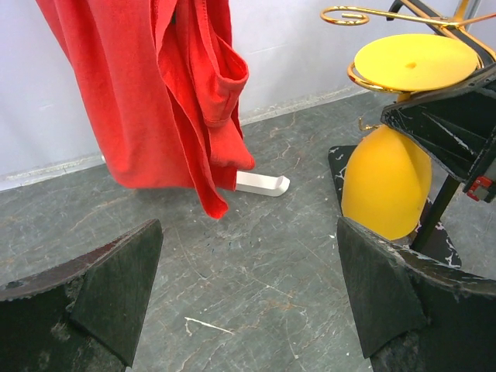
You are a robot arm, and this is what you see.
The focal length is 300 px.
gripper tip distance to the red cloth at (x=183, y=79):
178 mm
